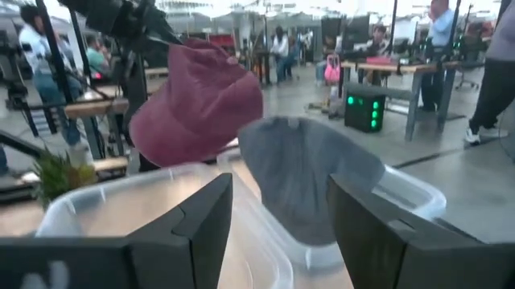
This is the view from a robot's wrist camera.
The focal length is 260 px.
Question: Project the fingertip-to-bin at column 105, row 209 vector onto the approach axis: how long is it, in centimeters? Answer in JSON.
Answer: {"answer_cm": 19.1}

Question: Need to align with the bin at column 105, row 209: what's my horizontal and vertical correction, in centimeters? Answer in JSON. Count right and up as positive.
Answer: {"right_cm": -20.9, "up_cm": -14.3}

